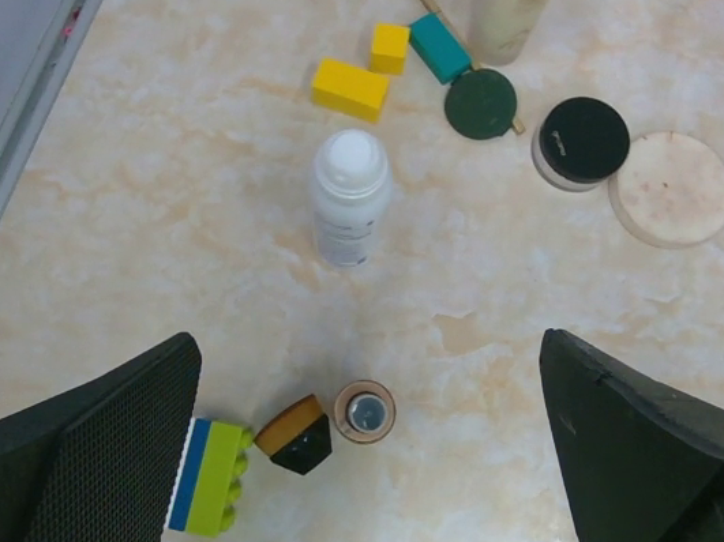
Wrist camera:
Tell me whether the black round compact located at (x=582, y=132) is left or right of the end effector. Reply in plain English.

Right, judging by the image.

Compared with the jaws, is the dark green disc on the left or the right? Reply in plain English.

I'm going with right.

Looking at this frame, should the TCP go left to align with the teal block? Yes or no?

No

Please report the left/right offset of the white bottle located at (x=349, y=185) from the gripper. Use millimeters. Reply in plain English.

Something like 9 millimetres left.

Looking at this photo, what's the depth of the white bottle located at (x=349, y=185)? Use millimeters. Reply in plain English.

The white bottle located at (x=349, y=185) sits about 264 millimetres away.

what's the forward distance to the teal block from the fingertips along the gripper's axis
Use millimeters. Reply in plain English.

321 millimetres from the fingertips.

